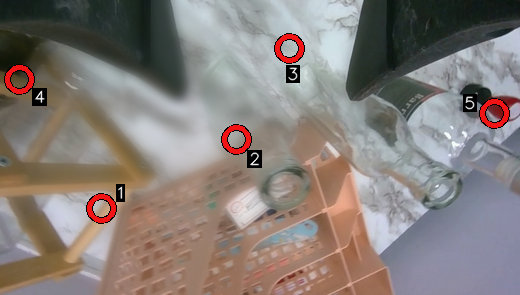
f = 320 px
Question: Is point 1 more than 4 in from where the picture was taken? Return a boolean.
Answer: true

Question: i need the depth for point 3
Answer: 15.8 in

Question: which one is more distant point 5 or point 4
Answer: point 5

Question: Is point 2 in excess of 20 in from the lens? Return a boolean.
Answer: false

